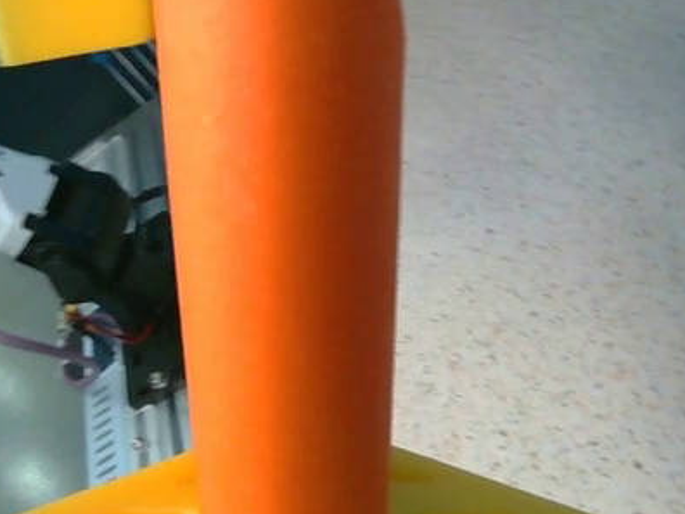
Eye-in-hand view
depth check: pixel (291, 56) beyond pixel (438, 405)?
[a] Yes
[b] No
b
how far away is pixel (500, 329) from the camera in this shot
[a] 43.6 centimeters
[b] 12.5 centimeters
[c] 23.3 centimeters
a
Compare the depth of pixel (414, 102) and pixel (554, 258); which is closer to the camera?
[a] pixel (414, 102)
[b] pixel (554, 258)
b
Is pixel (587, 172) nearer to the camera than pixel (658, 513), or the other way round?
[a] pixel (658, 513)
[b] pixel (587, 172)
a
